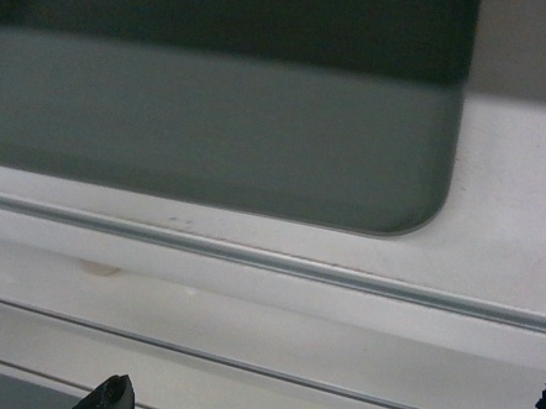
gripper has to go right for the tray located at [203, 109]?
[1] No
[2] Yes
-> [1] No
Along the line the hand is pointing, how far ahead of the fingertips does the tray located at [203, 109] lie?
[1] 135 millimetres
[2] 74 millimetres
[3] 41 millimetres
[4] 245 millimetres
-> [4] 245 millimetres
